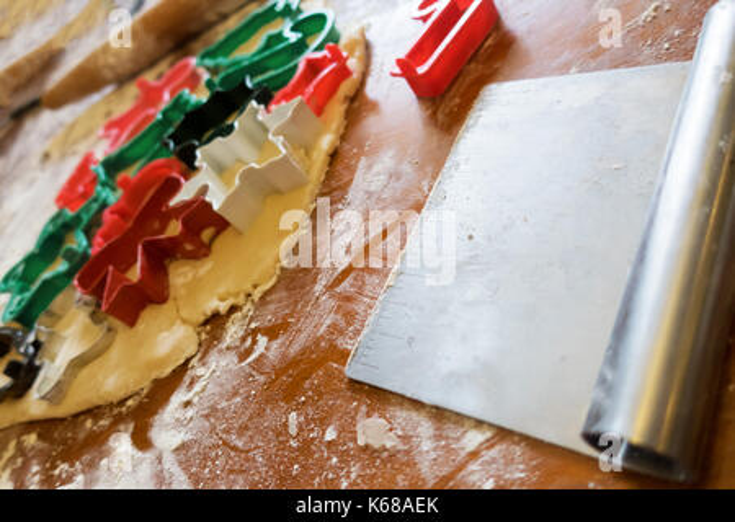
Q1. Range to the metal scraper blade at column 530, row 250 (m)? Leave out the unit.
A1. 0.191

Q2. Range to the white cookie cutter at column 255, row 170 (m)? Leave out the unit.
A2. 0.252

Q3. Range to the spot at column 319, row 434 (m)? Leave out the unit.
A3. 0.198

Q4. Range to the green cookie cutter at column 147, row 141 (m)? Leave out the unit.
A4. 0.346

